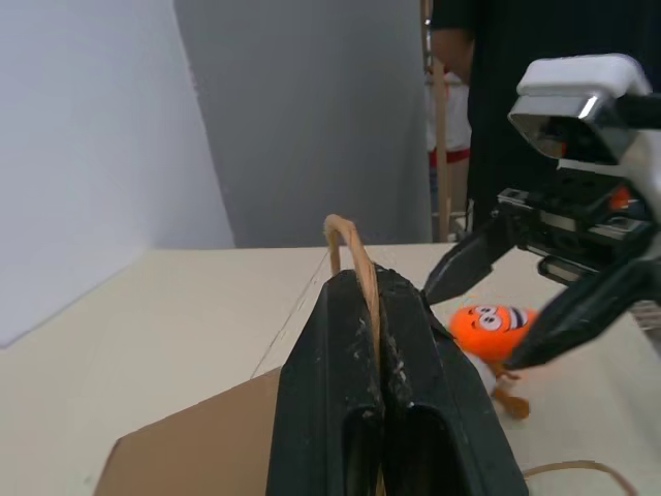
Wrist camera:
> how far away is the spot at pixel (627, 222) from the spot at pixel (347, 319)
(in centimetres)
around 16.0 centimetres
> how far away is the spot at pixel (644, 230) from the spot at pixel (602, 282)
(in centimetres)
around 3.1 centimetres
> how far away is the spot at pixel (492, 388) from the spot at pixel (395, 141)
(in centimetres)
around 68.9 centimetres
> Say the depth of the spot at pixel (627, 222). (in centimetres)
around 17.0 centimetres
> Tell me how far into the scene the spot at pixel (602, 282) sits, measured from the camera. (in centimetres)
around 16.0 centimetres
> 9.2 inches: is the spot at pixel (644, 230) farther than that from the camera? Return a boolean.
false
